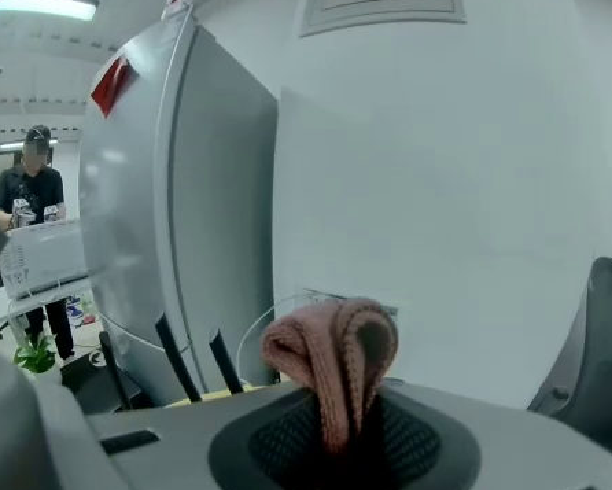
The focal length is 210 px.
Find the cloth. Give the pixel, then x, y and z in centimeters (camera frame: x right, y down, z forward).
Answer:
(334,352), at (1.0, 4.4, 7.7)

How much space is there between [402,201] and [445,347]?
1.320 ft

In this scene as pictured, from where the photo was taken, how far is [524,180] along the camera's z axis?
293 mm

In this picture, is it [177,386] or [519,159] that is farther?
[177,386]

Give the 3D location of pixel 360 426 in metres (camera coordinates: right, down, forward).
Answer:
(0.021, 0.081, 0.069)

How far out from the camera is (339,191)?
20.56 inches

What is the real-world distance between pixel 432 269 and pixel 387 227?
0.497 feet

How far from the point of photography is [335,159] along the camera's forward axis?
1.697 feet

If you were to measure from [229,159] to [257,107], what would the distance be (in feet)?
0.82

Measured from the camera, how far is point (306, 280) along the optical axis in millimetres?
605

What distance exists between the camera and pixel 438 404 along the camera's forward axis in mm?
53

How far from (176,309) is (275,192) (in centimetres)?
41.0

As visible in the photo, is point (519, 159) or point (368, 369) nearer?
point (368, 369)

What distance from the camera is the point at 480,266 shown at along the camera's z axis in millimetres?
365

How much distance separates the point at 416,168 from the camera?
0.42m

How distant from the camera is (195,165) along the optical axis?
0.49 metres

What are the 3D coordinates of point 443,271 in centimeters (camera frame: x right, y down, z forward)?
(32.1, 5.5, 41.1)

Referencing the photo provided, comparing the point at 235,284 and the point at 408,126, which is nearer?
the point at 408,126
